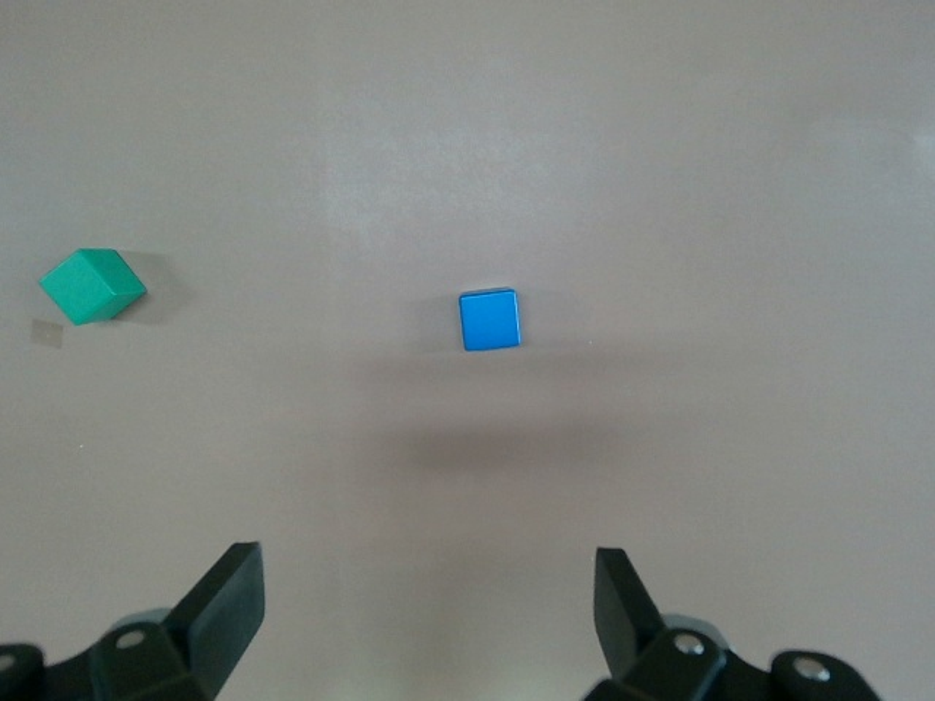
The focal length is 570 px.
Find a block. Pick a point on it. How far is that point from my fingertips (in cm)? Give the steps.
Where the fingertips would meet: pixel (433, 558), depth ≈ 16.4 cm
Block: pixel (92, 285), depth ≈ 48.5 cm
Ahead = object depth - fingertip depth = 48.5 - 16.4 = 32.1 cm
Right of the fingertips ≈ -31.7 cm
Down from the fingertips ≈ -11.8 cm
Total distance = √(ahead² + right² + down²) = √(32.1² + (-31.7)² + (-11.8)²) = 46.6 cm
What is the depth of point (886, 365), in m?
0.551
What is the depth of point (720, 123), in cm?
51.0
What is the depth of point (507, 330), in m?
0.495
